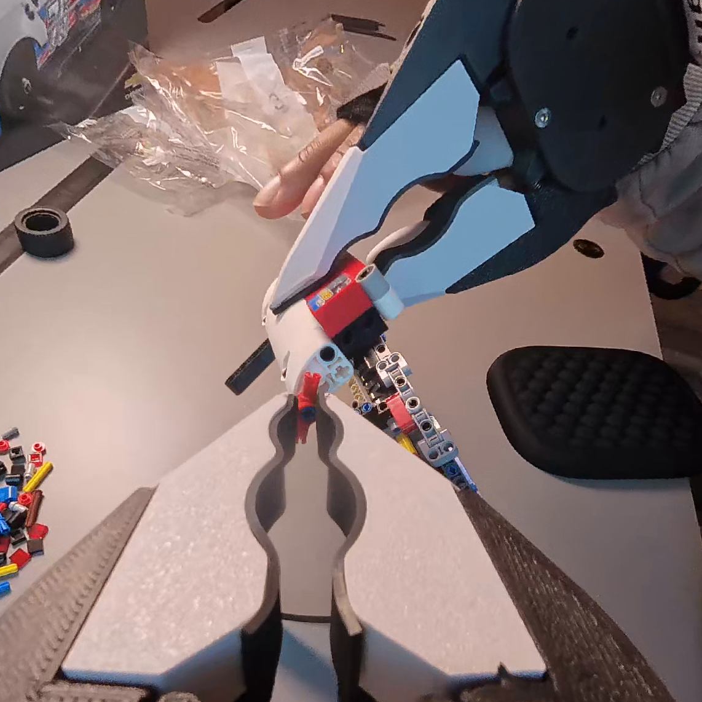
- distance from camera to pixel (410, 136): 0.188m
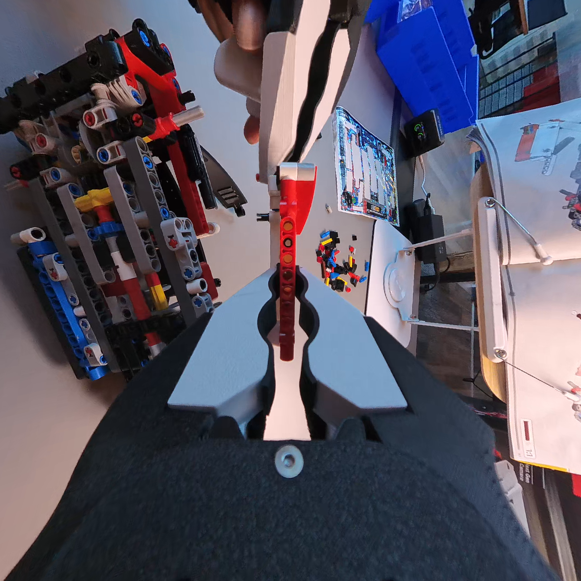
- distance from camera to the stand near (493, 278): 0.305m
